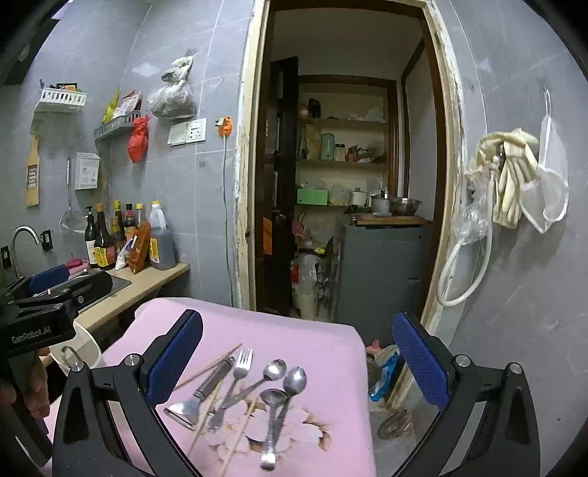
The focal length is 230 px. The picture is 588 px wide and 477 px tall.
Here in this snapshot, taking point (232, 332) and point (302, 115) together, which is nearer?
point (232, 332)

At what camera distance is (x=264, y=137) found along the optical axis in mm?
768

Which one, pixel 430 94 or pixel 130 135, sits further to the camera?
pixel 430 94

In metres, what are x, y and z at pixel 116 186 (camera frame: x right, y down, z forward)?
(-0.861, -0.298, 0.803)

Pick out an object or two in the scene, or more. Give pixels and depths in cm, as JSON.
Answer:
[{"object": "socket", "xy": [191, 133], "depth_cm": 67.6}, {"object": "grey cabinet", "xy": [382, 272], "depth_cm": 106.8}, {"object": "open doorway", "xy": [353, 165], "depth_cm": 188.4}]

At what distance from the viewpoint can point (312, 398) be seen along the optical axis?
29.4 centimetres

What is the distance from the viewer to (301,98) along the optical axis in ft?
5.794

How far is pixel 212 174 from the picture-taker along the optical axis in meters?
0.712

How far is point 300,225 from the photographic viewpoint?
6.474ft

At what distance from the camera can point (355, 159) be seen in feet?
5.935

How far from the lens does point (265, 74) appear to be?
0.675 metres

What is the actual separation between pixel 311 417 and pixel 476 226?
1.942 ft

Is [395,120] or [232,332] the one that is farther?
[395,120]

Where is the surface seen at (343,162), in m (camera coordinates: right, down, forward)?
(0.412, -0.735, 1.822)

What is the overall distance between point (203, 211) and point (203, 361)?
547 millimetres

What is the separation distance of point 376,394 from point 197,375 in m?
1.096

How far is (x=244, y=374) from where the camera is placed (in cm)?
34.2

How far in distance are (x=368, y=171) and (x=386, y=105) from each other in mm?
656
